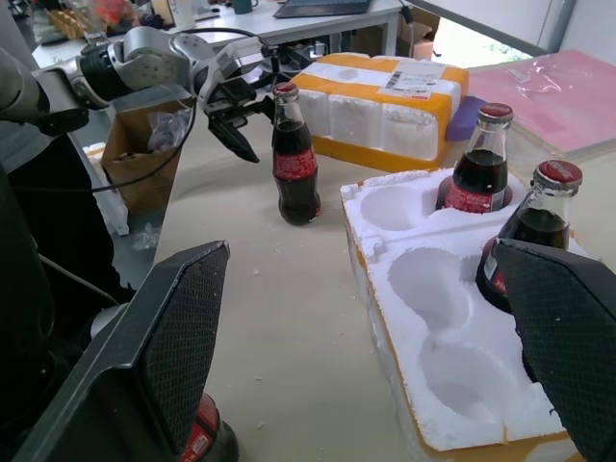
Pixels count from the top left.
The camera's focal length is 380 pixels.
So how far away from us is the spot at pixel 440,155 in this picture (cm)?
~54.2 centimetres
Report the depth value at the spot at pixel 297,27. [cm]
~127.9 centimetres
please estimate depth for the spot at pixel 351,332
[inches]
~15.0 inches
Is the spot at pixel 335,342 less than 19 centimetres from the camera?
nope
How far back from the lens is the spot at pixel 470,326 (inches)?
~11.3 inches
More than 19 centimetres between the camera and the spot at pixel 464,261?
yep
